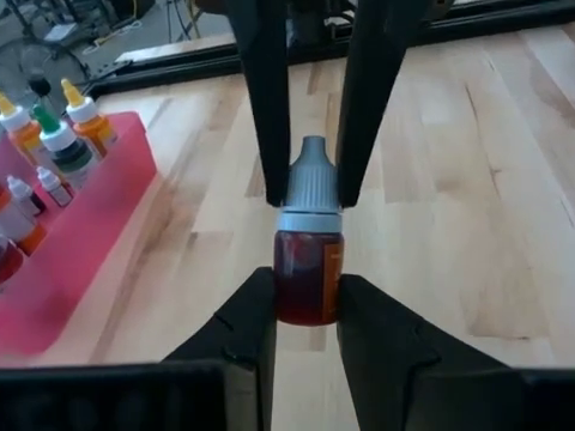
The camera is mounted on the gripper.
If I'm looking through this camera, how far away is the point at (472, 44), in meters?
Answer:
The camera is 0.498m from the point at (472, 44).
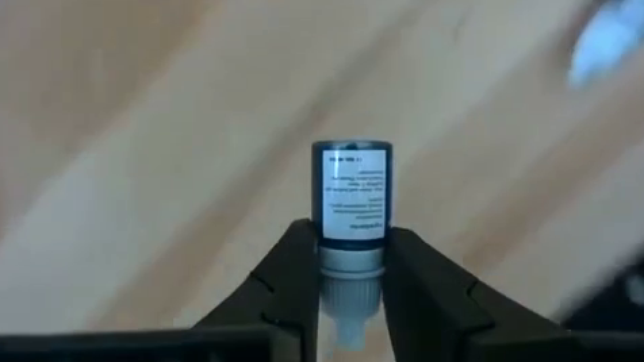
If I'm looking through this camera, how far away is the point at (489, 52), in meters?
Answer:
The camera is 0.158m from the point at (489, 52).
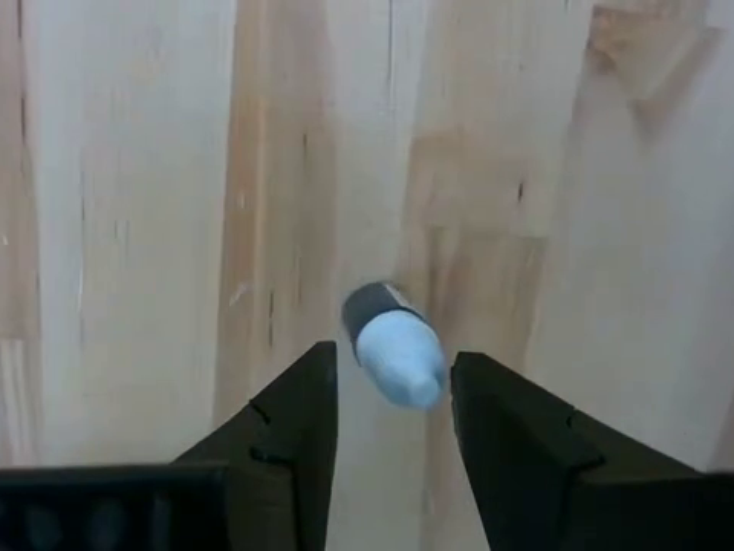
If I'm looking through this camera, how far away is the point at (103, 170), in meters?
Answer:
The camera is 0.117m from the point at (103, 170).
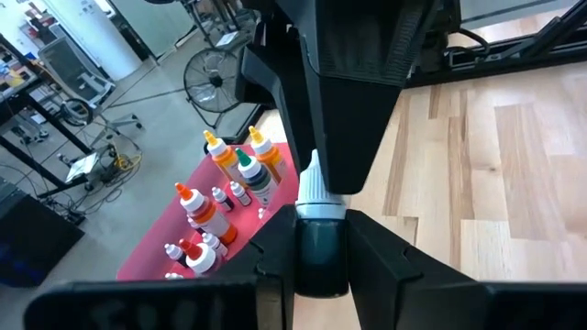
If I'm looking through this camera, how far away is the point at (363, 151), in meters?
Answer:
The camera is 0.094m from the point at (363, 151).
